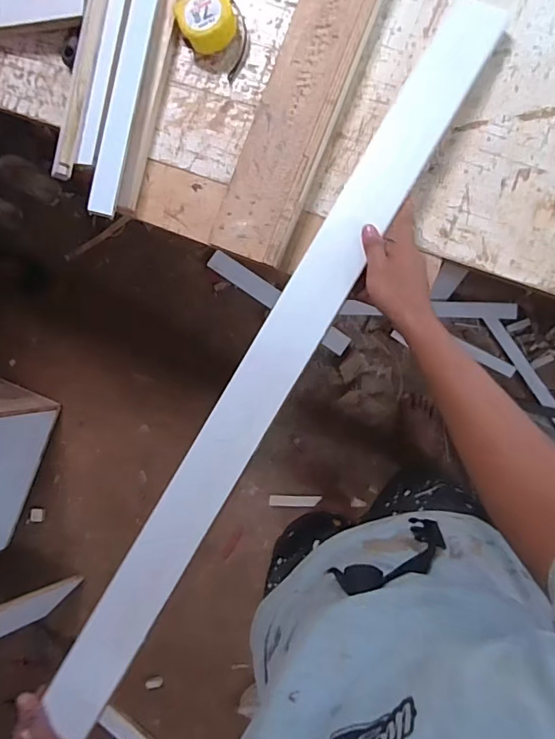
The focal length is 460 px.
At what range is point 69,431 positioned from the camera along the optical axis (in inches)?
72.31

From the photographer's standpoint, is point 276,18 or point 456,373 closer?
point 456,373

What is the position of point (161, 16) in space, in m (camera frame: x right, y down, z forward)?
(-0.164, -0.499, 0.622)

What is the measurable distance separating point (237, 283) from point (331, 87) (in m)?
0.971

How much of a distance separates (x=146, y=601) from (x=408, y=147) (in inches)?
25.49

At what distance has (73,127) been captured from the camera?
604 mm

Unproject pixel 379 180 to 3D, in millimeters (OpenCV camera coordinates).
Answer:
(126, -234, 551)

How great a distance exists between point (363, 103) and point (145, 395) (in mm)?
1431

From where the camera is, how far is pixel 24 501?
183.1 centimetres

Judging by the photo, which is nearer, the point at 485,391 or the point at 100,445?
the point at 485,391

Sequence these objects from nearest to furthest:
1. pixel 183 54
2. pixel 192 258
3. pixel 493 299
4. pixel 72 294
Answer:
pixel 183 54, pixel 493 299, pixel 192 258, pixel 72 294

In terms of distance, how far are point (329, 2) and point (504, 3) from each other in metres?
0.228

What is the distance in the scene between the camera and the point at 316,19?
58.9cm

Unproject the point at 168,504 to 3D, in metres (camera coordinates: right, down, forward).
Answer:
(-0.134, 0.165, 0.579)

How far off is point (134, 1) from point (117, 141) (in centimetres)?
19.7

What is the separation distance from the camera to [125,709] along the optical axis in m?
1.680

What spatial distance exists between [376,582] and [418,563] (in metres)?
0.070

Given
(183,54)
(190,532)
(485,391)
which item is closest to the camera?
(485,391)

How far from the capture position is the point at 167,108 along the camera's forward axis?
25.61 inches

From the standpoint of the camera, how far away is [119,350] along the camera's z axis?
1.790 meters

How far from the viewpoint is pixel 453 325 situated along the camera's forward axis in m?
1.384

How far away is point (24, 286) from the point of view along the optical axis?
1784mm

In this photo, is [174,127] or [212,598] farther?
[212,598]
